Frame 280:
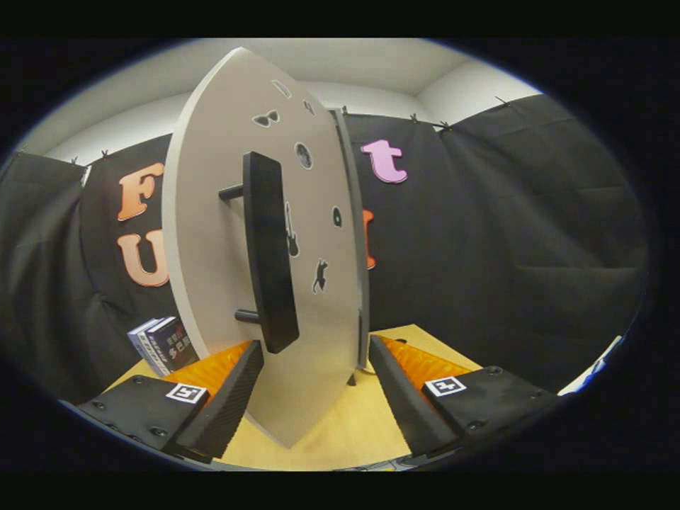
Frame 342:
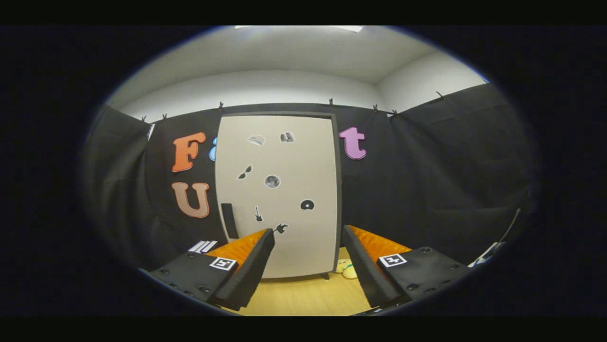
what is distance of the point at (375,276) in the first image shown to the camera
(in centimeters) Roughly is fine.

103

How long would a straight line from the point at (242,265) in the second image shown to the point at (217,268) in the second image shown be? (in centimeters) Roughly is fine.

2

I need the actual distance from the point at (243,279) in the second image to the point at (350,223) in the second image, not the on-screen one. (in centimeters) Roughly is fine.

118

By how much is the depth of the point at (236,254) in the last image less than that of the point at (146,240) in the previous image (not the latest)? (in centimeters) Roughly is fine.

71

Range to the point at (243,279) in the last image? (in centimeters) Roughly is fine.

7

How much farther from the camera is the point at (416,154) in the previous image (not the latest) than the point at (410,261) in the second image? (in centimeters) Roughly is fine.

99

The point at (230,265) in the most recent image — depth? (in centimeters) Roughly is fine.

7

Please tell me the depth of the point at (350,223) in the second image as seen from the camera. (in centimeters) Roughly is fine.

113

